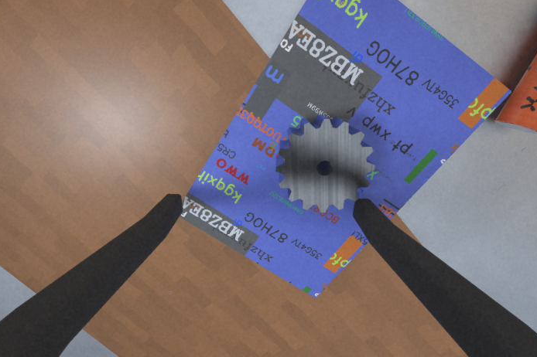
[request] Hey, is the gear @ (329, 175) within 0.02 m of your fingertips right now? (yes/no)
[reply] no
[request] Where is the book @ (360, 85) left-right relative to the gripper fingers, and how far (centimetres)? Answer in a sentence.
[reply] The lateral move that lines the hand up with the book @ (360, 85) is 5.2 cm to the right.
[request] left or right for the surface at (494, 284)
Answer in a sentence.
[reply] Compared with the jaws, the surface at (494, 284) is off to the right.
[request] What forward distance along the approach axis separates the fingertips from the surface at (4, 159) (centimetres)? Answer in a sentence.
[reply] The forward offset of the surface at (4, 159) from the gripper's fingertips along the tool axis is 2.5 cm.
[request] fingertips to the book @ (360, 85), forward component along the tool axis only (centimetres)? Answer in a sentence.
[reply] Projected onto the approach axis, the distance from the fingertips to the book @ (360, 85) comes to 0.9 cm.
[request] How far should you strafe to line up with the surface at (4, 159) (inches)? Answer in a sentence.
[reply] The off-center distance of the surface at (4, 159) from the gripper centerline is 7.3 in to the left.
